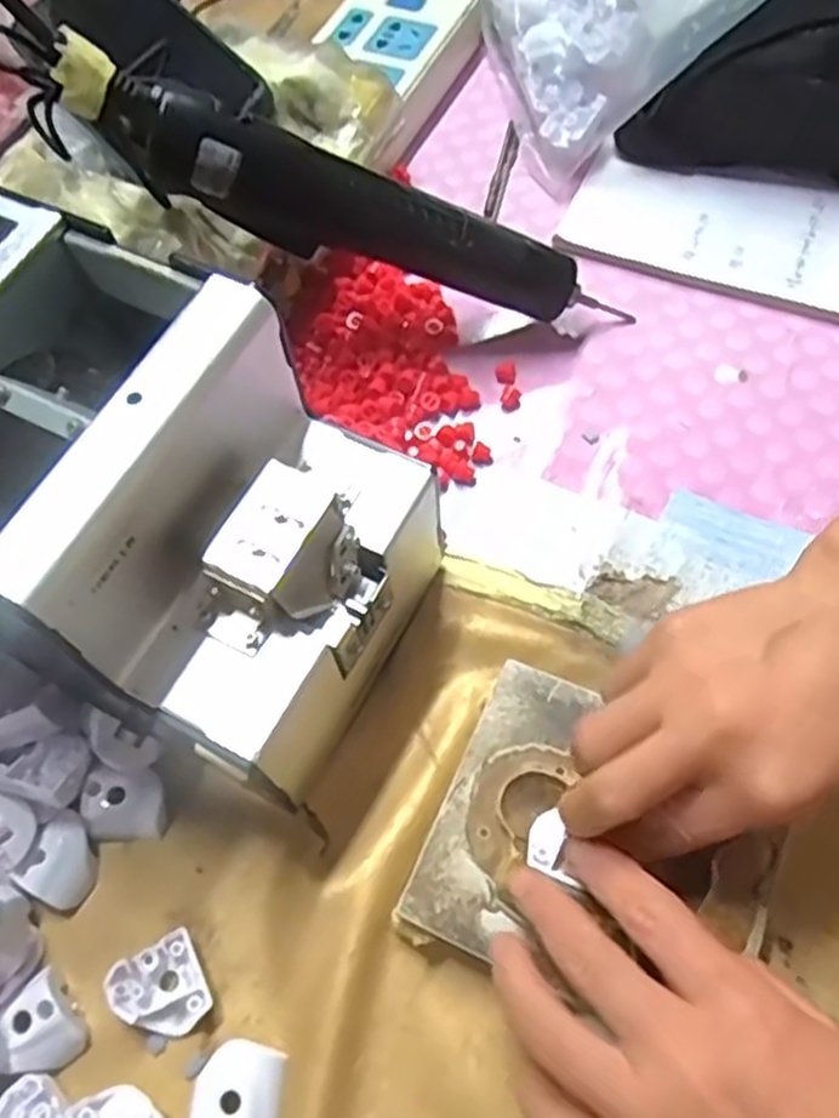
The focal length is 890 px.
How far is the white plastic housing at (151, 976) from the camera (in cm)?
32.0
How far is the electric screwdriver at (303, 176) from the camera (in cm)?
38.5
